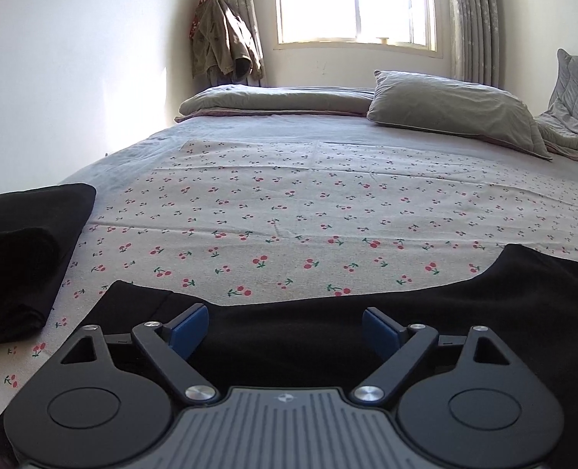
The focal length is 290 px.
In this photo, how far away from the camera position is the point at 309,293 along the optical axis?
220mm

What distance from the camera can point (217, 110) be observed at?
1.068m

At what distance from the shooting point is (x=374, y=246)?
10.57 inches

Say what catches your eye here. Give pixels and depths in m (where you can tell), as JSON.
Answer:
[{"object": "pale cherry-print sheet", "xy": [294, 211], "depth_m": 0.340}, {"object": "folded grey quilt", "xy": [275, 98], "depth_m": 1.048}, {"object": "grey bedspread", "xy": [255, 129], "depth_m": 0.800}, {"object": "folded black garment", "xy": [29, 246]}, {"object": "bright window", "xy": [355, 12]}, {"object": "khaki jacket", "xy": [221, 39], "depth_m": 1.759}]

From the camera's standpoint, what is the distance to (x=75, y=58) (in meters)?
0.872

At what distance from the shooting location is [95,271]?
244mm

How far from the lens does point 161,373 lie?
0.065 m

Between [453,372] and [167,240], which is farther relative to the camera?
[167,240]

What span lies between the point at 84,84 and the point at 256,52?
1.466 metres

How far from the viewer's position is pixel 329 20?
1.957 meters

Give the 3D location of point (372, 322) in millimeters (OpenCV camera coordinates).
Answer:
(38, 40, 121)

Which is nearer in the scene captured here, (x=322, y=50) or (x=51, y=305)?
(x=51, y=305)

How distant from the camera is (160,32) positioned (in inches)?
58.48

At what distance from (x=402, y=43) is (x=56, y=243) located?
2.701m

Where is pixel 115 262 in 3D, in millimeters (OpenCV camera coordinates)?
(-179, 27, 256)

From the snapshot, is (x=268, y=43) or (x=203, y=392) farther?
(x=268, y=43)

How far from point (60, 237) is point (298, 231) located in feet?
0.837

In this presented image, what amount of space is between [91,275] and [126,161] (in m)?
0.429
